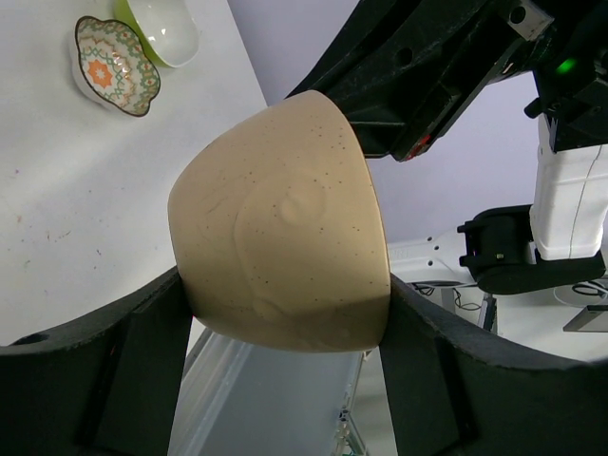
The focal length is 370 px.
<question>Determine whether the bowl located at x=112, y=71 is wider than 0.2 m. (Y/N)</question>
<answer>N.</answer>
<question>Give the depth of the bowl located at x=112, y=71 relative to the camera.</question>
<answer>Around 40.7 cm.</answer>
